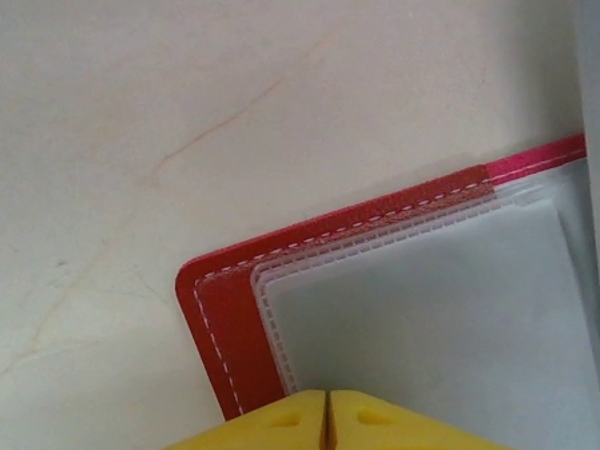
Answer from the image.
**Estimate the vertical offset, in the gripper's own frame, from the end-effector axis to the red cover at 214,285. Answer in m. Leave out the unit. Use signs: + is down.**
-0.022

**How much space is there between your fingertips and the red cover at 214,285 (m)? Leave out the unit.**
0.031

